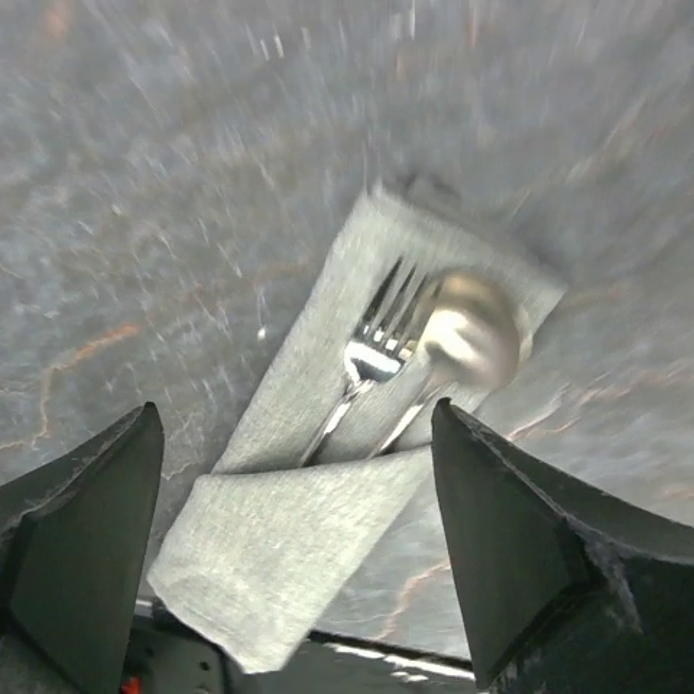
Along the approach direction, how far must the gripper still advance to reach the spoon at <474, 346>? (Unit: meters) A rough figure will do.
0.07 meters

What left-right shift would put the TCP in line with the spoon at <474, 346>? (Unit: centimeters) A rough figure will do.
right 7 centimeters

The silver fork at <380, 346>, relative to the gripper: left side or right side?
right

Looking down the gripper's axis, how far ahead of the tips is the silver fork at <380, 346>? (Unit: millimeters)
87 millimeters

